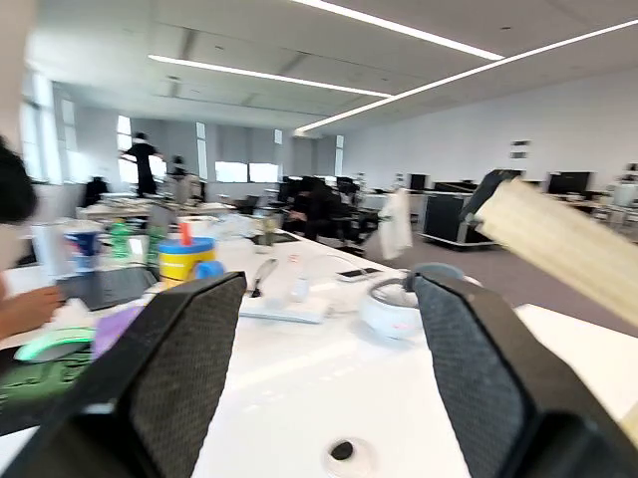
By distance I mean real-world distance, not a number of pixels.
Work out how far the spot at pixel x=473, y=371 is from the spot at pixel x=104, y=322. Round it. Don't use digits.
Sixty-one centimetres
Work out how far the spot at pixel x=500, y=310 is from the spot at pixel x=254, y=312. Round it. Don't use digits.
Sixty-five centimetres
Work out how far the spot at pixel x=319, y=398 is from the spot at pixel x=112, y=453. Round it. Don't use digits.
Forty-one centimetres
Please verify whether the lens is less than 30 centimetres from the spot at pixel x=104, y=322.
Nope
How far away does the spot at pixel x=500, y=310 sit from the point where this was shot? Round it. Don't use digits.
Seven centimetres
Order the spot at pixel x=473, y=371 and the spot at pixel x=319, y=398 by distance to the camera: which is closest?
The spot at pixel x=473, y=371
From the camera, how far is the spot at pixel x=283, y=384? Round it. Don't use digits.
Forty-six centimetres
